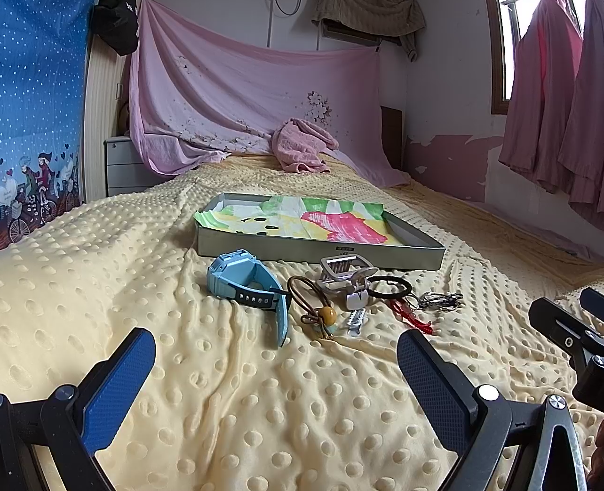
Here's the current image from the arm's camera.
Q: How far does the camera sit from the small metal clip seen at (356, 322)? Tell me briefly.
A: About 26.2 cm.
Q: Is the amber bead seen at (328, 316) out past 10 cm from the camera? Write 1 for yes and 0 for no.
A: 1
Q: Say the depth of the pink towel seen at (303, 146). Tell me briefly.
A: 138.4 cm from the camera.
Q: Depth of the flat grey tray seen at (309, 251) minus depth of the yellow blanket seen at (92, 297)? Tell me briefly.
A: 18.5 cm.
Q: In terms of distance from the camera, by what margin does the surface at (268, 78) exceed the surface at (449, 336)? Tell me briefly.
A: Around 139.5 cm deeper.
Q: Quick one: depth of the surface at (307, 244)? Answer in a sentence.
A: It's 34.7 cm away.
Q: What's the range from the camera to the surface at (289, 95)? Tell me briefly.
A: About 169.6 cm from the camera.
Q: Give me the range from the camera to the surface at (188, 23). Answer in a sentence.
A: That's 137.6 cm.
